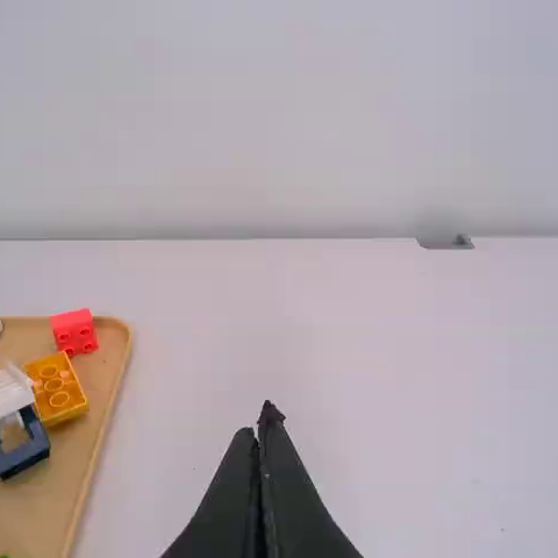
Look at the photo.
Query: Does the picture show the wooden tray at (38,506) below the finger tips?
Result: Yes.
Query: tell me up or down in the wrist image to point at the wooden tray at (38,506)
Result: Down from the camera's view.
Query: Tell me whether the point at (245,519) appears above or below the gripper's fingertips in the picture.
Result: In the picture, the point at (245,519) is below the gripper's fingertips.
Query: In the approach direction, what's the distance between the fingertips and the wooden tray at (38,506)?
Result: Looks like 11.5 centimetres.
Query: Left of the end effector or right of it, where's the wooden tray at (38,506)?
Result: Looks like left.
